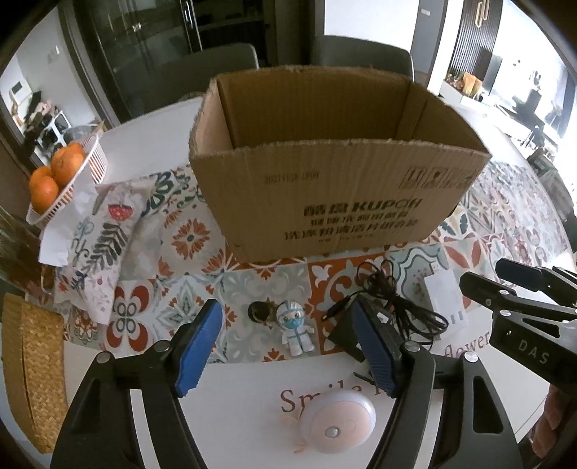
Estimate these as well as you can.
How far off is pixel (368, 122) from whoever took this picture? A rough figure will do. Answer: About 24 cm
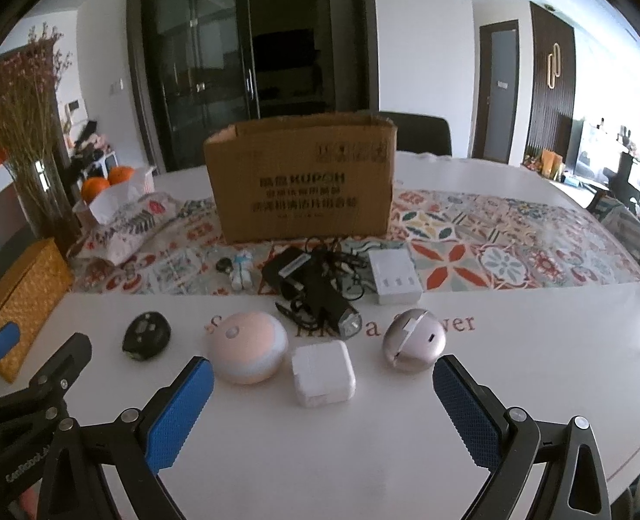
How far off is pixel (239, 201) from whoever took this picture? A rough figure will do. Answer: About 33 cm
